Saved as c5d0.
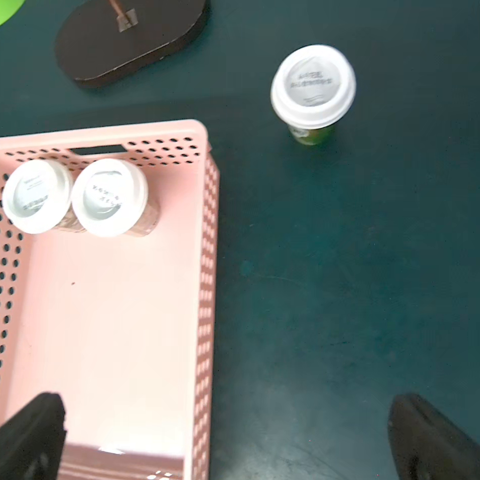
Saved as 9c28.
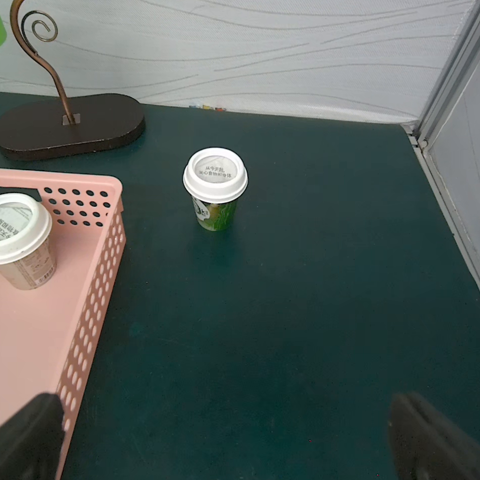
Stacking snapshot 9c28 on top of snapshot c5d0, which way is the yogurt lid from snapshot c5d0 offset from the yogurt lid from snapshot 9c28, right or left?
right
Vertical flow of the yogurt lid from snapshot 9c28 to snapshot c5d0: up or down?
up
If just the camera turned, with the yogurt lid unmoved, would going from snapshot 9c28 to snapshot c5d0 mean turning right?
no
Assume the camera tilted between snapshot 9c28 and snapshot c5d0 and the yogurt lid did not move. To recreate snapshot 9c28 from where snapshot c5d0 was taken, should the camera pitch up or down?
up
